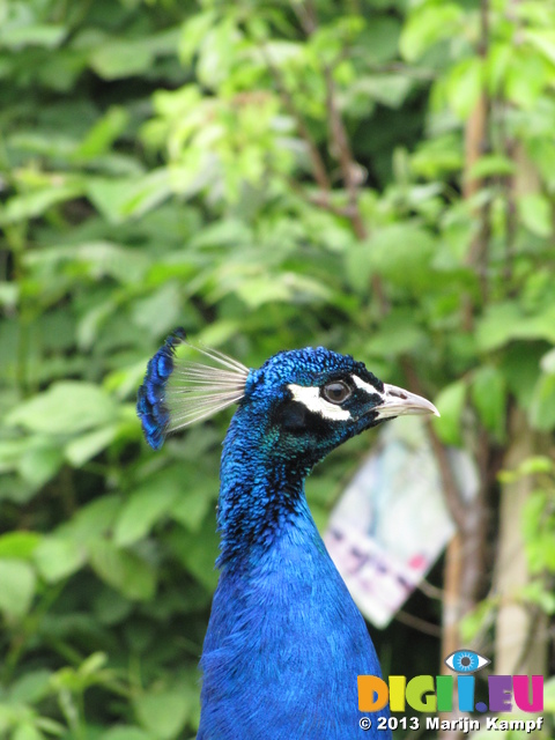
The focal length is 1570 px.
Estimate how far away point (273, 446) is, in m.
0.69
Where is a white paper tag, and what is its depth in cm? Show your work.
Location: (393, 518)
Edges: (363, 613), (421, 421)
Apparent size = sqrt((421 - 363)**2 + (613 - 421)**2) = 201 px
Physical size ~ 13.0 cm
Distance = focal length * physical size / apparent size = 1570 * 13.0 / 201 = 101.5 cm
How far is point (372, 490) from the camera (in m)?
1.02
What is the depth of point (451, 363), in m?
1.07
